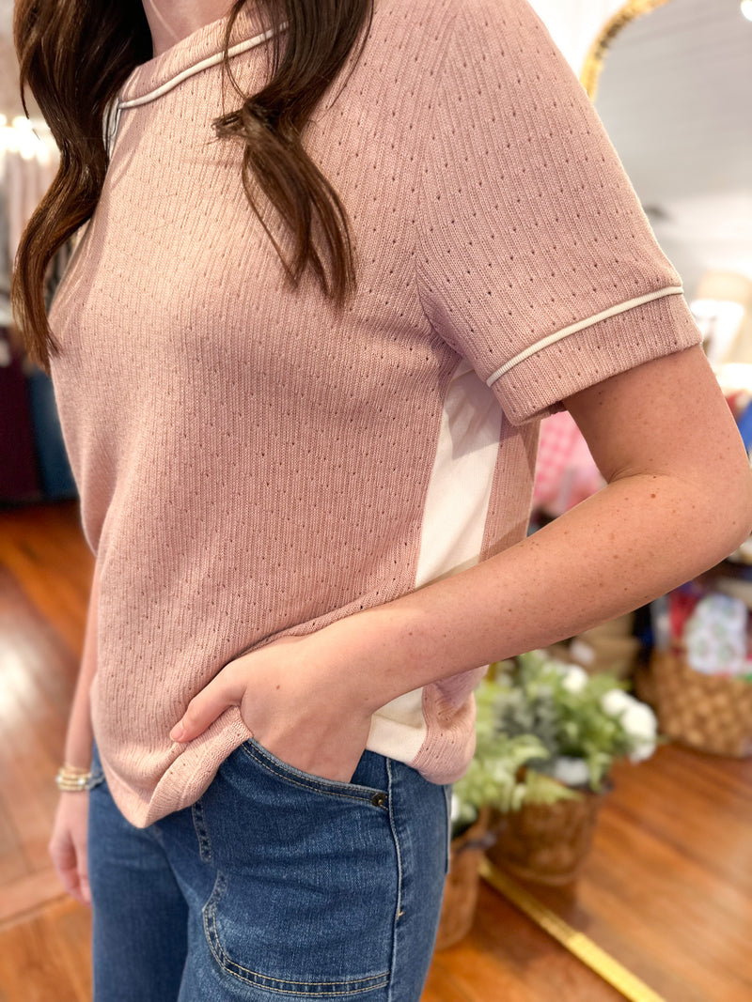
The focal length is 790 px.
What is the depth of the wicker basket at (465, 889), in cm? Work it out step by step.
Endpoints: (481, 810), (451, 946)
Actual span ≈ 29.6 cm
Span in the image = √((481 − 451)² + (946 − 810)²) = 139 px
Distance from the camera = focal length × actual span ÷ span in the image = 790 × 29.6 ÷ 139 = 168.2 cm
